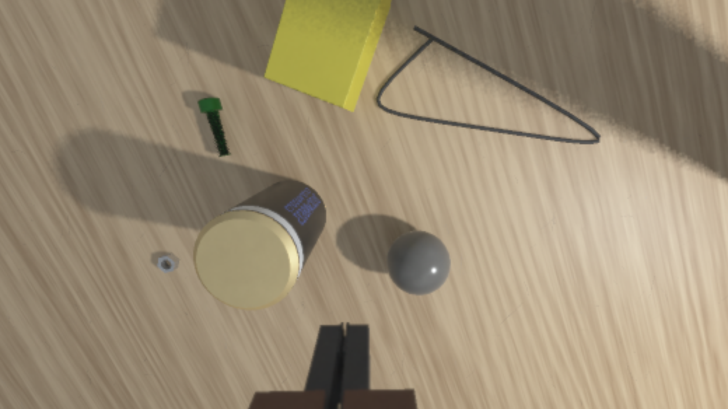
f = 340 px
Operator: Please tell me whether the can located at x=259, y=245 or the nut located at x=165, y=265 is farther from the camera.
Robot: The nut is the farther one.
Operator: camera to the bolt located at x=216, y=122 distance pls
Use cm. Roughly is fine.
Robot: 30 cm, roughly.
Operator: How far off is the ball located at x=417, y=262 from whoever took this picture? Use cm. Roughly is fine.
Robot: 28 cm from the camera.
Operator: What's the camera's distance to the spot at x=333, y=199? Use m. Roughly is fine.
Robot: The depth is 0.32 m.
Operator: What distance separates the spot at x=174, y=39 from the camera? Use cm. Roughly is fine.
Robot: Somewhere near 30 cm.
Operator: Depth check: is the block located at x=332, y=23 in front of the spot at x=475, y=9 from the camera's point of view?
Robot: Yes.
